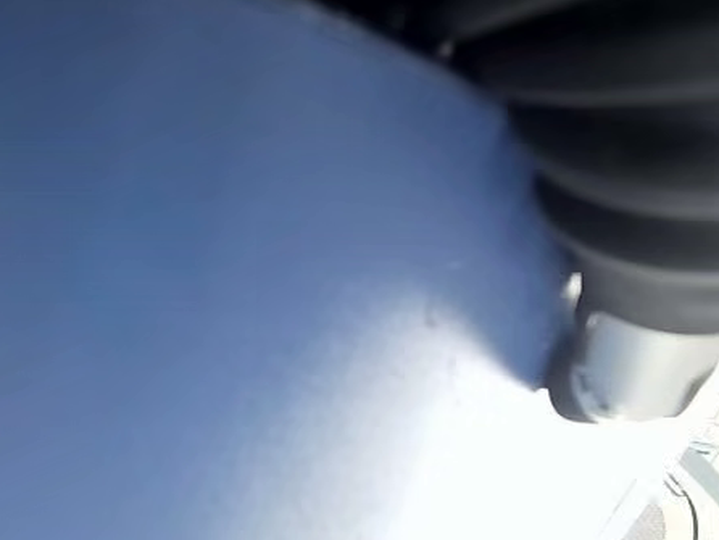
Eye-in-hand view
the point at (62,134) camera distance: 3 in.
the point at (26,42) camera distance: 3 in.
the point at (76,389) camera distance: 4 in.
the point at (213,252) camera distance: 4 in.
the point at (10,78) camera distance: 3 in.
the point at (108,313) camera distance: 3 in.
